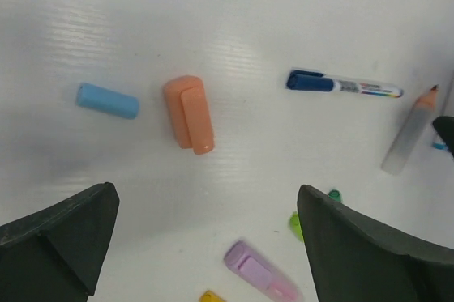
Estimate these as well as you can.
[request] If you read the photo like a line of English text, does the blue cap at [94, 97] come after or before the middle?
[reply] before
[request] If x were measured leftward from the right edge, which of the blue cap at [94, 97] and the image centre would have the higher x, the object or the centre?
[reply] the object
